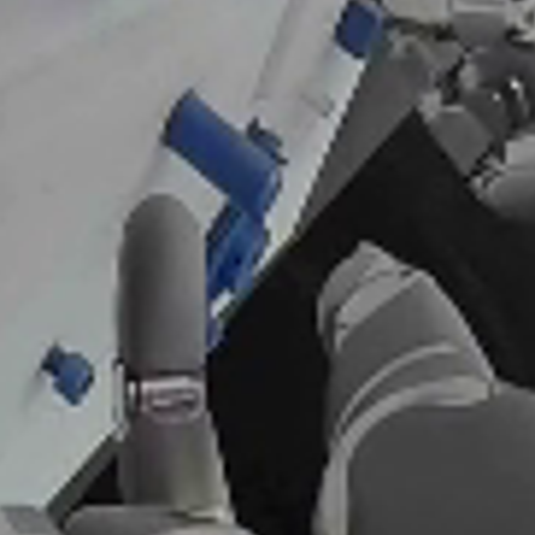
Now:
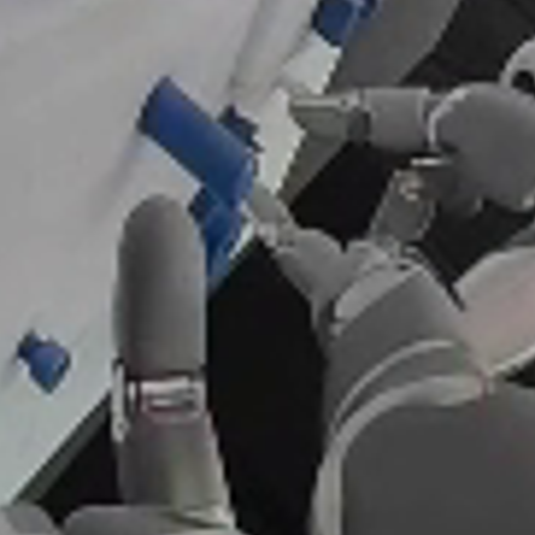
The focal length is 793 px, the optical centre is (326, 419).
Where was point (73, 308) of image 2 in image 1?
[98, 322]
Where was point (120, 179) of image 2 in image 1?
[142, 191]
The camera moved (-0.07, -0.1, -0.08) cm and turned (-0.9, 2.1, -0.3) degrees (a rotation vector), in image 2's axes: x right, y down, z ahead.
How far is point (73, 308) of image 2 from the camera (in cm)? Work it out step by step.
In image 1: (98, 322)
Lens distortion: too large to triangulate
Depth ≈ 26.1 cm
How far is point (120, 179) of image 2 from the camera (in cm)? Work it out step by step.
In image 1: (142, 191)
Lens distortion: too large to triangulate
Depth ≈ 23.9 cm
